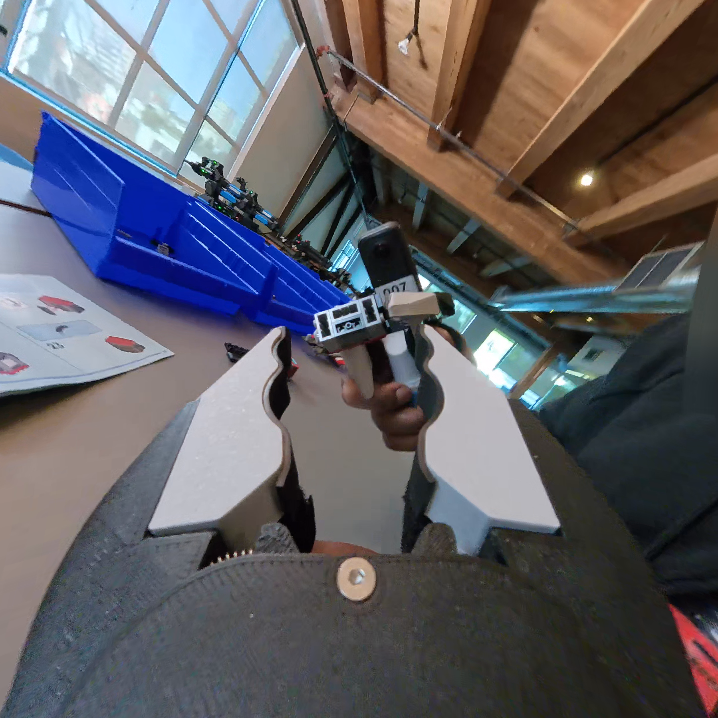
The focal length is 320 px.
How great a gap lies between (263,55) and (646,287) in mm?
4591

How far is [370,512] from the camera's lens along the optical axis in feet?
0.937

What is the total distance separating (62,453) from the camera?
0.537 feet

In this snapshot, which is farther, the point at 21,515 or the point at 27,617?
the point at 21,515

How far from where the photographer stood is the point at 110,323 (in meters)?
0.289

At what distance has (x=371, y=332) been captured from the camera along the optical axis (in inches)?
6.56

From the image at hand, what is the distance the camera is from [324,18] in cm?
362.7

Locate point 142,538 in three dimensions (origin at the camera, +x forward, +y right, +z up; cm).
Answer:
(5.9, -4.0, -3.3)

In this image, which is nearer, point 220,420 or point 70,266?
point 220,420

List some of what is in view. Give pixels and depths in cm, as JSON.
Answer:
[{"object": "brown table", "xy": [55, 456], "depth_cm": 16.0}, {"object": "blue tray", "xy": [171, 236], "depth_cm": 60.5}, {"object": "block", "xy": [352, 325], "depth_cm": 16.5}]

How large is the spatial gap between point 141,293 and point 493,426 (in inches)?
16.92

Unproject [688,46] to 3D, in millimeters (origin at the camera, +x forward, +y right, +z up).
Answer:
(2195, 2195, 2083)

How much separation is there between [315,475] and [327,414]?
13.1 cm

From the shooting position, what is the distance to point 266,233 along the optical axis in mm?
3281

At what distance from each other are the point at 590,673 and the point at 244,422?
77 mm

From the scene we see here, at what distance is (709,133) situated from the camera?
2.573 m

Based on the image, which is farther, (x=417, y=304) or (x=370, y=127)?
(x=370, y=127)

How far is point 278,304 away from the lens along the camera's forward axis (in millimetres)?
537
